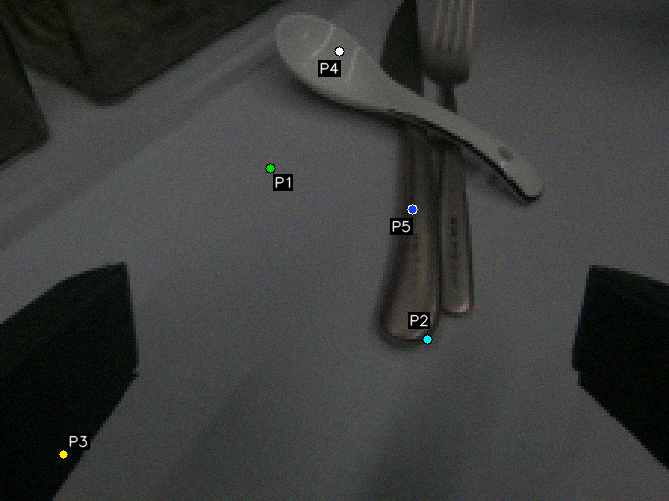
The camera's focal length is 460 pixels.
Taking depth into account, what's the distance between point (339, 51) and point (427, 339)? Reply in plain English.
Taking depth into account, point (339, 51) and point (427, 339) are 14.0 centimeters apart.
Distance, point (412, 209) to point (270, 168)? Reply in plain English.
A straight line from point (412, 209) to point (270, 168) would be 5.8 centimeters long.
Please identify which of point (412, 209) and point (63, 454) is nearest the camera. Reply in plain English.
Looking at point (412, 209) and point (63, 454), the camera sits closer to point (63, 454).
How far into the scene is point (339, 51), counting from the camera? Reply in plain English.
The picture puts point (339, 51) at a depth of 20.8 centimeters.
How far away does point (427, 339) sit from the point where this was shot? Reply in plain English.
The distance between the lens and point (427, 339) is 13.7 centimeters.
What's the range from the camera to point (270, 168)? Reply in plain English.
Along the camera's viewing axis, point (270, 168) is 17.9 centimeters out.
